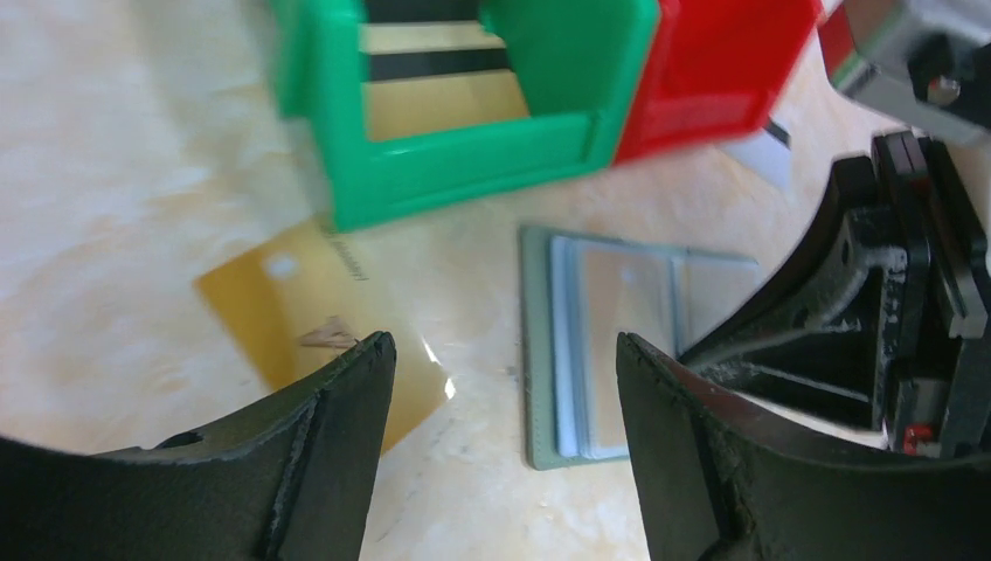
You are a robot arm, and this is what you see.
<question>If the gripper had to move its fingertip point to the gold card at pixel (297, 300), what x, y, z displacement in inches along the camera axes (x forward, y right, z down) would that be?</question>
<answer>(1.1, -2.9, -0.5)</answer>
